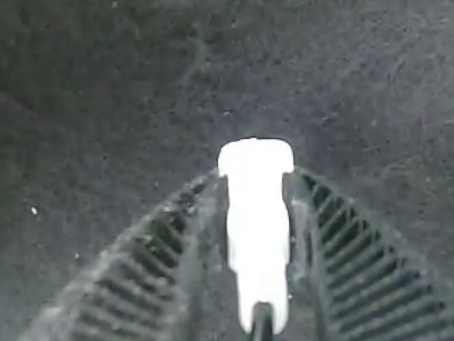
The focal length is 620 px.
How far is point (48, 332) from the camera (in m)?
0.086
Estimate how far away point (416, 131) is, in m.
0.160
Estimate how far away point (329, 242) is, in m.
0.107
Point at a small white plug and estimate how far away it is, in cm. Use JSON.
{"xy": [255, 164], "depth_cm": 13.0}
